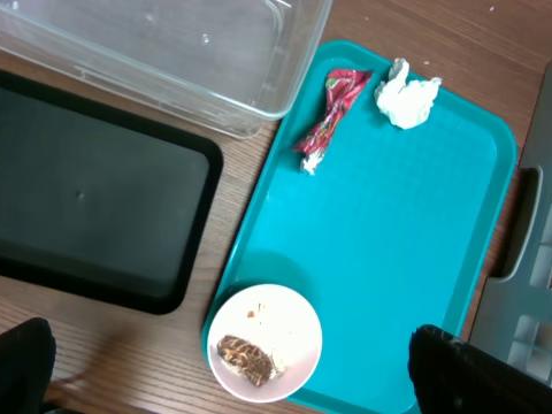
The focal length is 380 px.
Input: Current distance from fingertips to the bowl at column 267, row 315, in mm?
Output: About 330 mm.
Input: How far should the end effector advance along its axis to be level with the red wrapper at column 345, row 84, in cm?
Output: 37.2 cm from the fingertips.
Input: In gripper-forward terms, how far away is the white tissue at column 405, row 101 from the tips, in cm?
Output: About 36.9 cm, forward only.
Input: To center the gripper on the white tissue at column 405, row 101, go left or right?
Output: Right!
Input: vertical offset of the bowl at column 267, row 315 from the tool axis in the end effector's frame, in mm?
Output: You'd move 215 mm down.
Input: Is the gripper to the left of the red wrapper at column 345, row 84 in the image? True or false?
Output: True.
